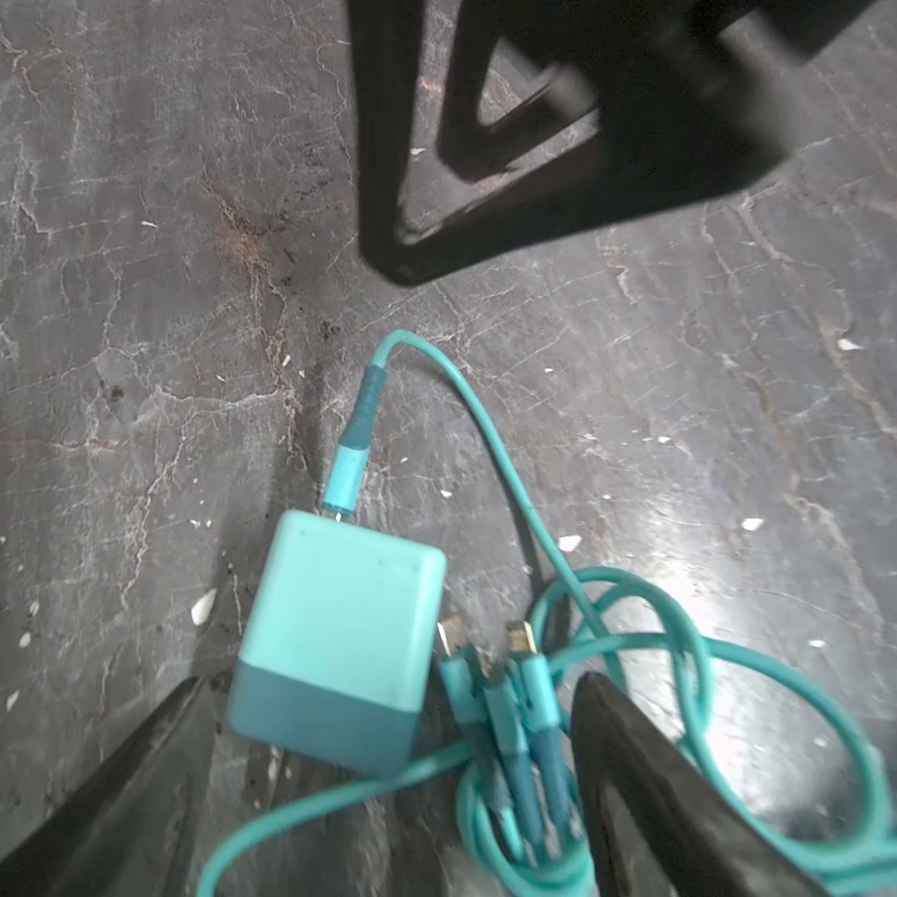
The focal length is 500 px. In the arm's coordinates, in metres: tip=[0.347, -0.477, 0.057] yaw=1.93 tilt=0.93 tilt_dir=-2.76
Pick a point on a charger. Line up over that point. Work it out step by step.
Charger: pixel (335, 645)
Going straight down, the gripper lands at: (391, 711)
Error right in the image ≈ -0.013 m
Error up in the image ≈ 0.012 m
Image right, in the arm's axes = (cos(yaw), sin(yaw)) = (cos(1.93), sin(1.93)) = (-0.352, 0.936)
Image up, in the arm's axes = (-sin(yaw), cos(yaw)) = (-0.936, -0.352)
Move = error right × image right + error up × image up = -0.013 × (-0.352, 0.936) + 0.012 × (-0.936, -0.352) = (-0.007, -0.016) m
New position = tip + move = (0.347, -0.477) + (-0.007, -0.016) = (0.340, -0.493) m
Length of the move = √((-0.007)² + (-0.016)²) = 0.017 m
Already lined up (within 0.02 m)? 0.017 < 0.02, so yes
